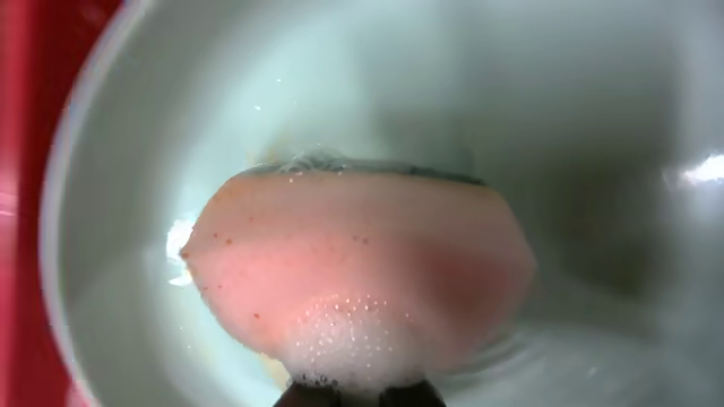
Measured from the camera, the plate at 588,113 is 7.9 centimetres away.
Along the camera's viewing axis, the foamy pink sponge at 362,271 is 7.4 centimetres out.
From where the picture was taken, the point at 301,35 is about 7.2 centimetres away.
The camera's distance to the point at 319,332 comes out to 7.4 centimetres.
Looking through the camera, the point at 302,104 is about 7.8 centimetres away.
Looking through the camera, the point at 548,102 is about 7.9 centimetres away.
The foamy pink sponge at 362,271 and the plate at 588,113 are 6.0 centimetres apart.
